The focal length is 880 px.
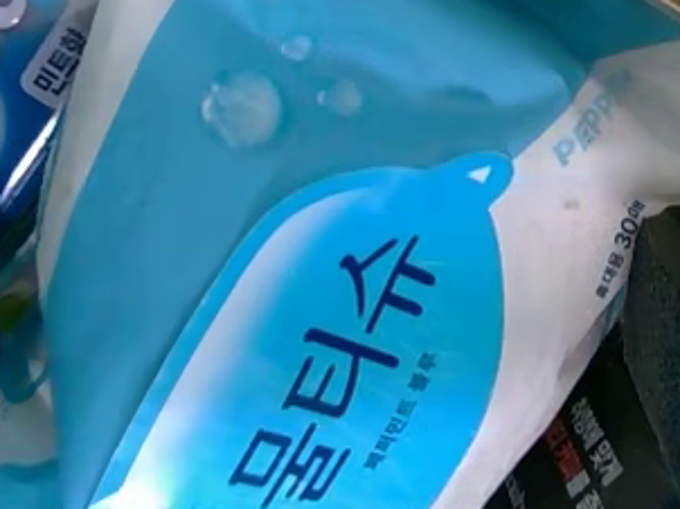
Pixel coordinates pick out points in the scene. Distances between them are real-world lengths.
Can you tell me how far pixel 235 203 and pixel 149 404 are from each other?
0.025 meters

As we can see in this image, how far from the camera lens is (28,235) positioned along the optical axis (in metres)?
0.131

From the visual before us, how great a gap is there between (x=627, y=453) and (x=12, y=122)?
97mm

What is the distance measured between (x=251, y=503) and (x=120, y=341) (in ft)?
0.086

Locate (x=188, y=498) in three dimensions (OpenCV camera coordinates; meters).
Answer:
(-0.018, 0.028, 0.107)

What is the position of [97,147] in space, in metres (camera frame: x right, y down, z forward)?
(-0.027, -0.012, 0.097)

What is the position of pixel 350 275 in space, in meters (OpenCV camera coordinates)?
(0.001, 0.002, 0.102)

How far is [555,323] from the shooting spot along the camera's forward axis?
0.115m

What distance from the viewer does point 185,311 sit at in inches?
3.92

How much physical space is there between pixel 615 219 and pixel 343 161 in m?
0.037

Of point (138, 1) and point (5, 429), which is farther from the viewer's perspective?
point (5, 429)

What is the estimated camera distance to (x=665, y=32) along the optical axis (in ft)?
0.387

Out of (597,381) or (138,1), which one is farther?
(597,381)

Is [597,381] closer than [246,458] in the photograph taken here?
No

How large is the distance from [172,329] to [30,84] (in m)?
0.045

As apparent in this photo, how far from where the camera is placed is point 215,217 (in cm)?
9.8

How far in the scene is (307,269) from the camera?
10.1 cm

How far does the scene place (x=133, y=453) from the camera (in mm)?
103

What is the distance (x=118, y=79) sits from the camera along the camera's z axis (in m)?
0.096

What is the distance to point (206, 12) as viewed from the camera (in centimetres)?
9.3

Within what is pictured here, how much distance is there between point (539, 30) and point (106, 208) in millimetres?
55
